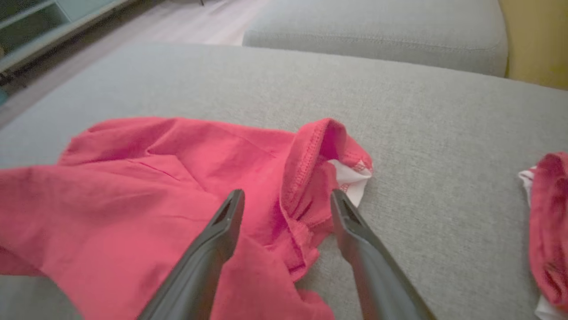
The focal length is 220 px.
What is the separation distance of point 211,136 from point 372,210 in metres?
0.153

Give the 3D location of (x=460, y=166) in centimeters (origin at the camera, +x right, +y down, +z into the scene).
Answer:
(13.1, -0.8, 16.0)

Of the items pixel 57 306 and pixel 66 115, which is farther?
pixel 66 115

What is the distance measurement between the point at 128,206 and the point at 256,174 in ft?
0.318

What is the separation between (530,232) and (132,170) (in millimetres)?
285

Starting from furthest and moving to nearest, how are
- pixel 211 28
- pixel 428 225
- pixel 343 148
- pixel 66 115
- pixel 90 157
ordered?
pixel 211 28 → pixel 66 115 → pixel 90 157 → pixel 343 148 → pixel 428 225

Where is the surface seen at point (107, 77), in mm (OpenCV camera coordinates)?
(-297, -167, 355)

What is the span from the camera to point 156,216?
15.3 cm

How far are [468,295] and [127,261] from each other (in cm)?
20.9

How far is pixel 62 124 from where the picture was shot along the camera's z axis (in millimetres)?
291

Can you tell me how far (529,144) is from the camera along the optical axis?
0.163m

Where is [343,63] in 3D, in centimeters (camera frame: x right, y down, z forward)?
(7.3, -14.2, 27.1)

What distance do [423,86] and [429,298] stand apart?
20.2cm

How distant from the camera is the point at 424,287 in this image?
0.403 ft

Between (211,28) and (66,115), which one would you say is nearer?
(66,115)

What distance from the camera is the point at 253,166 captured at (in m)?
0.193

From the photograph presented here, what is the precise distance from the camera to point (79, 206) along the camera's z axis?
16.0 cm

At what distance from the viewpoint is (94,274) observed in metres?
0.143

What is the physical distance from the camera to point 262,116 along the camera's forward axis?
0.225 meters

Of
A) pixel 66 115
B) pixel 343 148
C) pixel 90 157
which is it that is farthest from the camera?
pixel 66 115

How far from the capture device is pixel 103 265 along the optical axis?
0.474ft

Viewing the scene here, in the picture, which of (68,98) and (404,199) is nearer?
(404,199)

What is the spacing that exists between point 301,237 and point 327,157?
6.5 cm
